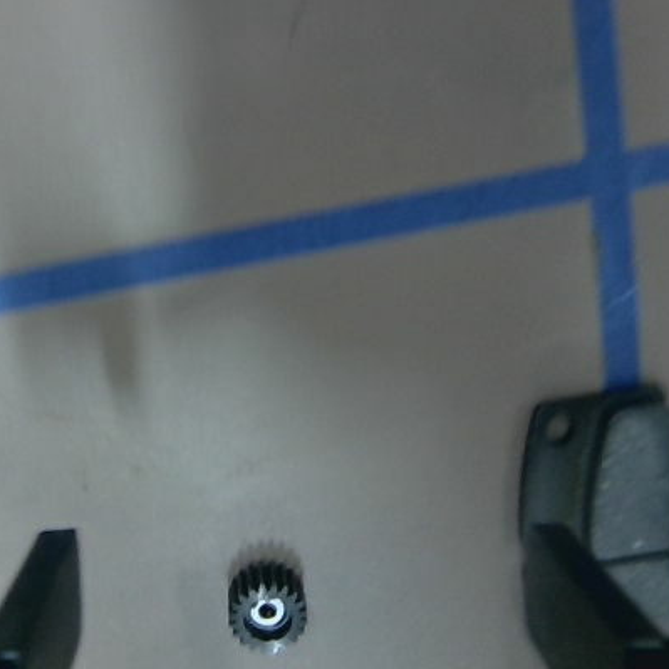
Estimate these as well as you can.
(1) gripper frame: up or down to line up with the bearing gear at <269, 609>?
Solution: down
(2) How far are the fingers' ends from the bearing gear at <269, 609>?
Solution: 6.7 centimetres
